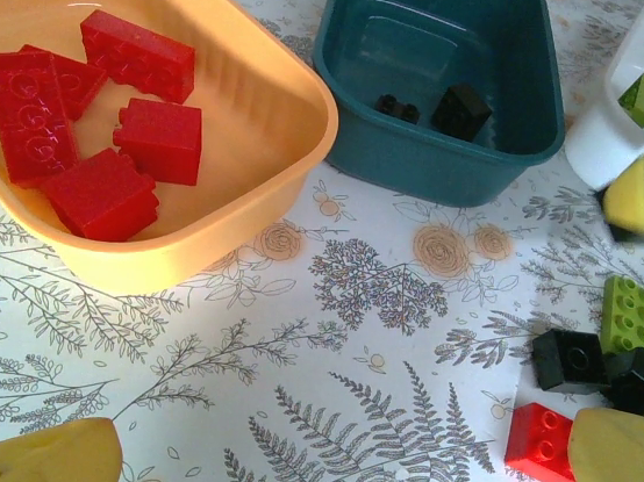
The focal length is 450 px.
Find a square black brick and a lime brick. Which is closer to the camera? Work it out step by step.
Square black brick: at (567, 357), depth ≈ 25.2 cm
Lime brick: at (629, 316), depth ≈ 29.6 cm
Compare the depths: 25.2 < 29.6
Answer: square black brick
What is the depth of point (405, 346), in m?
0.256
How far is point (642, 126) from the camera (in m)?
0.386
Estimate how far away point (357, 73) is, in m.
0.358
